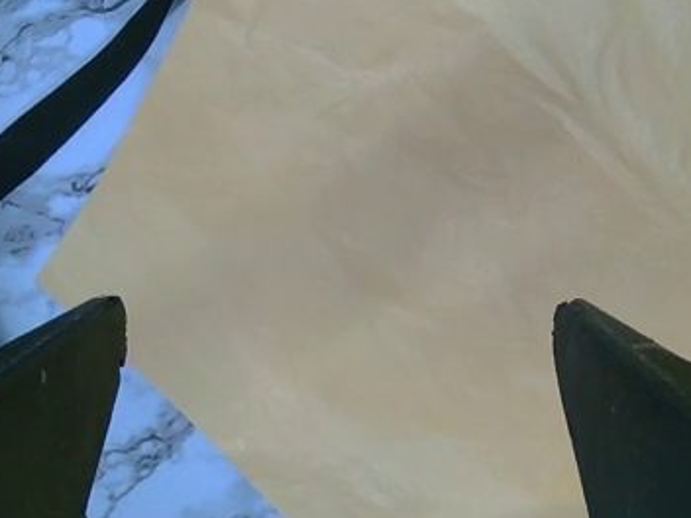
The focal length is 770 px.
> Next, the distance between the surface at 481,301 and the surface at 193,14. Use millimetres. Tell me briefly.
The distance is about 144 millimetres.
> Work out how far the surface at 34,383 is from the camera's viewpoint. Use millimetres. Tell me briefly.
112 millimetres or so.
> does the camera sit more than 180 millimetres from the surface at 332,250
yes
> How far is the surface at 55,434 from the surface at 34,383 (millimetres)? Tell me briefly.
Around 12 millimetres, point to point.
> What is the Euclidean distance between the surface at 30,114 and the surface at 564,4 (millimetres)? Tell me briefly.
My estimate is 203 millimetres.
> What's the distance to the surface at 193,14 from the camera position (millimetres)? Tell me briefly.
The camera is 269 millimetres from the surface at 193,14.
